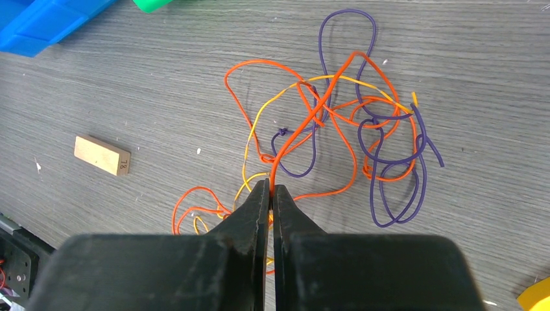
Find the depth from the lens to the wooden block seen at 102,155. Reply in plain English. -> From the viewpoint of this photo, the wooden block seen at 102,155 is 29.8 centimeters away.
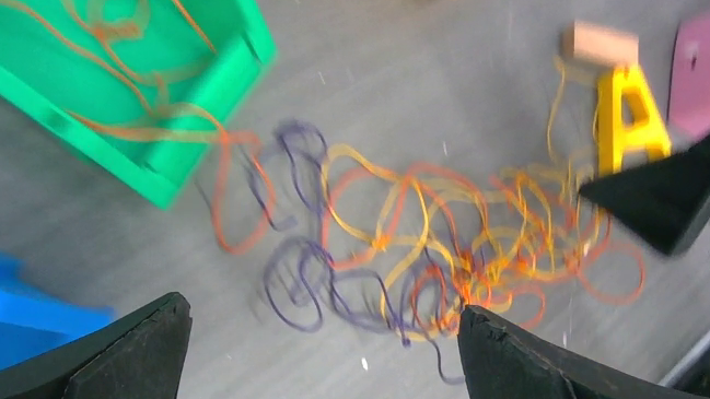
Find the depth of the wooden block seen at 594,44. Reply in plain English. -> From the viewpoint of this photo, the wooden block seen at 594,44 is 40.2 centimeters away.
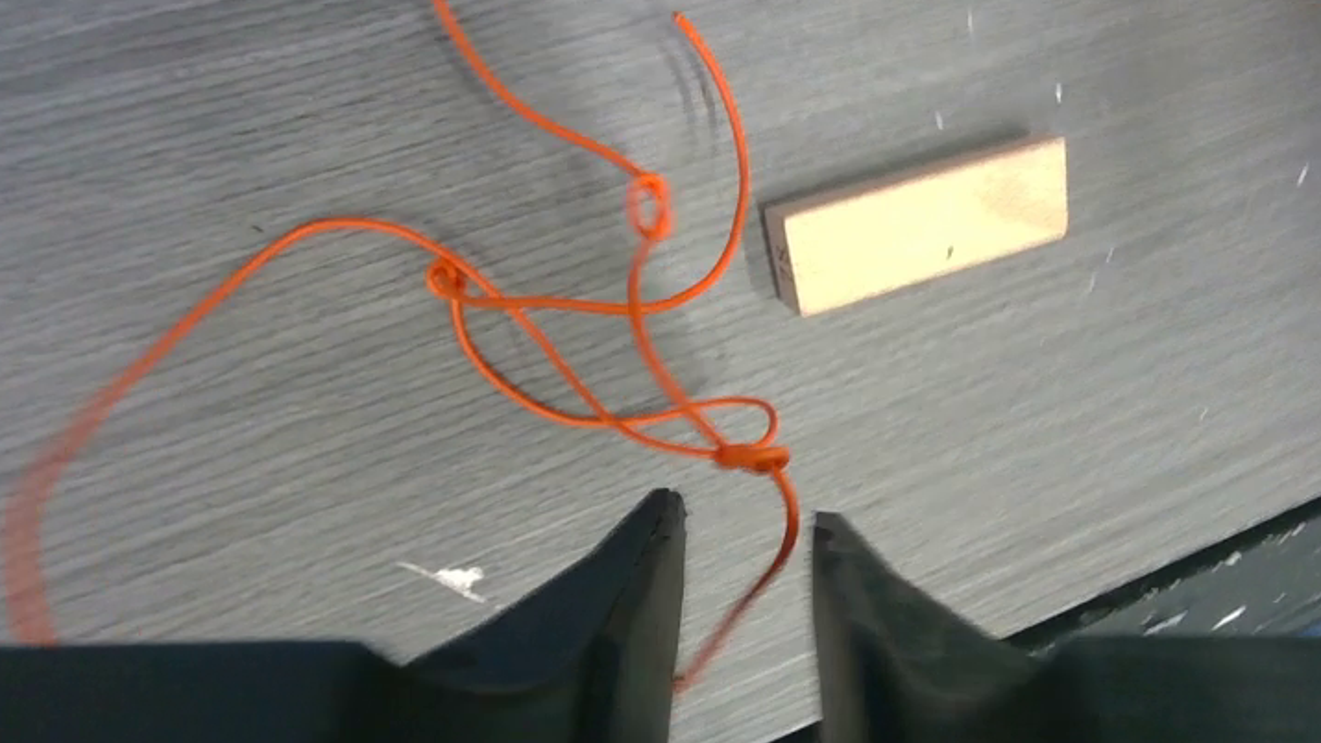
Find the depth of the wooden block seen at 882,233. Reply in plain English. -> From the viewpoint of this photo, the wooden block seen at 882,233 is 18.7 centimeters away.
